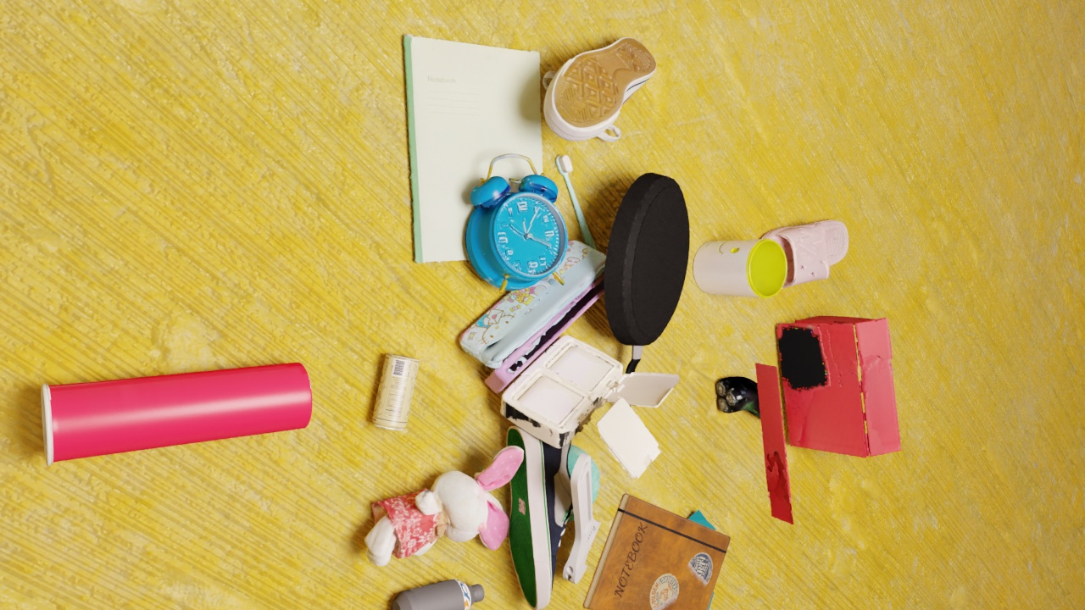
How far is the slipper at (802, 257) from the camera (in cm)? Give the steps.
Opposite edges: (762, 238), (841, 222)
True size across the view: about 12.9 cm
Apparent size = sqrt((841 - 762)^2 + (238 - 222)^2) = 81 px
Focal length: about 780 px
Distance from the camera = focal length * true size / apparent size = 780 * 12.9 / 81 = 124.2 cm
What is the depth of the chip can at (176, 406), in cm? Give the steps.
Opposite edges: (43, 425), (311, 399)
True size across the view: about 24.9 cm
Apparent size = sqrt((311 - 43)^2 + (425 - 399)^2) = 269 px
Distance from the camera = focal length * true size / apparent size = 780 * 24.9 / 269 = 72.2 cm
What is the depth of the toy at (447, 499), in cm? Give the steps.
Opposite edges: (365, 539), (513, 476)
True size across the view: about 18.2 cm
Apparent size = sqrt((513 - 365)^2 + (539 - 476)^2) = 161 px
Distance from the camera = focal length * true size / apparent size = 780 * 18.2 / 161 = 88.2 cm
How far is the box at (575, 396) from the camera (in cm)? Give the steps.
Opposite edges: (501, 395), (659, 453)
True size across the view: about 19.8 cm
Apparent size = sqrt((659 - 501)^2 + (453 - 395)^2) = 168 px
Distance from the camera = focal length * true size / apparent size = 780 * 19.8 / 168 = 91.9 cm
